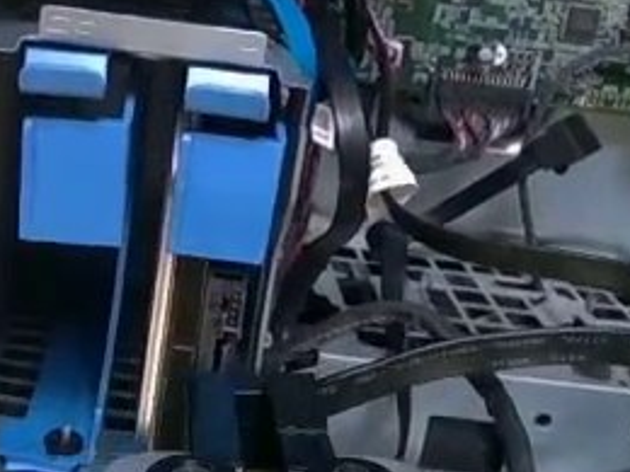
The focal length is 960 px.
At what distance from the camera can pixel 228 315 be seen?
206mm

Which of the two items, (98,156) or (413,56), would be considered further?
(413,56)

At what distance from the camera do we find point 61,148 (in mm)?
184

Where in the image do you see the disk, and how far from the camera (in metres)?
(226, 192), 0.191 metres

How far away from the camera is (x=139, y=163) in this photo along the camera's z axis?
0.198 metres

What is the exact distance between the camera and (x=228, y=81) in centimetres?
18.2

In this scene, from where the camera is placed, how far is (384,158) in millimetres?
221

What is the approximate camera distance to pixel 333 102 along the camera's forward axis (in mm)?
227

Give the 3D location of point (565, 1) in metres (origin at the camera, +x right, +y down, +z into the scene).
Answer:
(0.082, -0.078, 0.324)

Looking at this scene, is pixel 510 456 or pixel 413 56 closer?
pixel 510 456

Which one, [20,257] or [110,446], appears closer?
[110,446]

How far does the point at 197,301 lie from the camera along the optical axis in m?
0.205

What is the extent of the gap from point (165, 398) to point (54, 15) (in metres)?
0.087

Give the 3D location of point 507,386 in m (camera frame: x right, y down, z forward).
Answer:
(0.052, 0.041, 0.282)

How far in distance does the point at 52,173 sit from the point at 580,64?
0.206m

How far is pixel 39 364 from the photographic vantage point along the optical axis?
0.910 feet

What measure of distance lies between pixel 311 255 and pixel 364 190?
3.3 centimetres

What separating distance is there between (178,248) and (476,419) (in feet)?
0.412
